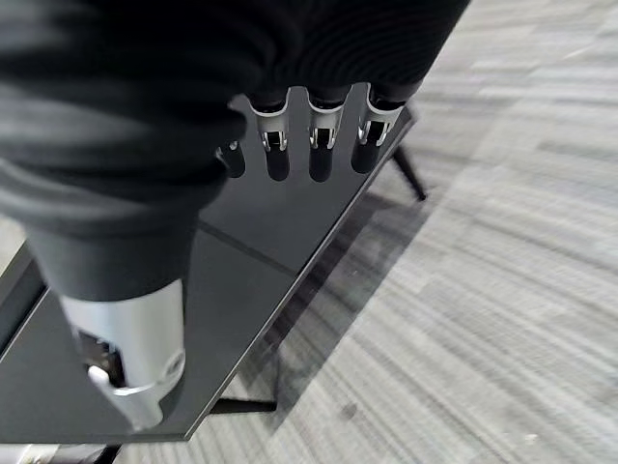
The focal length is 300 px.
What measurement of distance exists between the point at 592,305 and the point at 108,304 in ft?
2.345

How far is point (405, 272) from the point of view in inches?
29.90

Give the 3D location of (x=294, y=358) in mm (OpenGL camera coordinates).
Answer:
(3, -309, -848)

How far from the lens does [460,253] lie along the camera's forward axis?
2.290 ft

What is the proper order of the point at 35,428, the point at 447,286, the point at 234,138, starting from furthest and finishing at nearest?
the point at 447,286, the point at 35,428, the point at 234,138

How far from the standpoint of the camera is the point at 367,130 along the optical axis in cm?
14.0

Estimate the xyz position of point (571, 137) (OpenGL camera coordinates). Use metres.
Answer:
(0.607, 0.238, -0.665)

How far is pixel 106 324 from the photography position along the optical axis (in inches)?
2.74

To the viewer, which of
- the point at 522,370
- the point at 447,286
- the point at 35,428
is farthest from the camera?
the point at 447,286

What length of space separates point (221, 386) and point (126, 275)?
57.0 cm

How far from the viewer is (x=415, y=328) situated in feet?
2.237

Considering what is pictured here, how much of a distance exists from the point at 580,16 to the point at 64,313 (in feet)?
4.303

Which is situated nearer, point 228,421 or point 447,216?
point 447,216

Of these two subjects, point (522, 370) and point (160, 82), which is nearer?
point (160, 82)

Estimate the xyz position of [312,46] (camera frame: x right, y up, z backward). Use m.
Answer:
(0.004, 0.044, -0.068)

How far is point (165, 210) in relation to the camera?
61 millimetres

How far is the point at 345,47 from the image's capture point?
6.9 centimetres

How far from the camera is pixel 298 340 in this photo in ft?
2.841

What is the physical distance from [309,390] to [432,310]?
35.9 cm

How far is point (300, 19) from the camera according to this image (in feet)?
0.207

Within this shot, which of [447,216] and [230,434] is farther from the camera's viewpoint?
[230,434]

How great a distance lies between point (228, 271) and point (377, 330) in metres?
0.429
